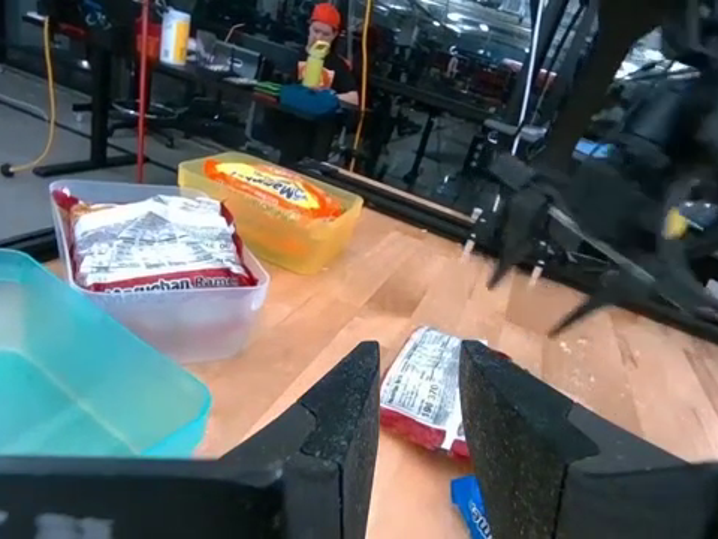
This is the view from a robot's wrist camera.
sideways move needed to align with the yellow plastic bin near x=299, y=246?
Lining my fingers up with the yellow plastic bin takes a sideways move of 8.6cm to the left.
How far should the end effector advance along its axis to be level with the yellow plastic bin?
Along where the gripper points, the separation between its tips and the yellow plastic bin is 38.3cm.
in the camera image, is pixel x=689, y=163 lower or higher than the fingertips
In the camera image, pixel x=689, y=163 appears higher than the fingertips.
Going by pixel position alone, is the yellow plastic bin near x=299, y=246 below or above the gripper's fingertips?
The yellow plastic bin near x=299, y=246 appears above the gripper's fingertips in the 2D image.
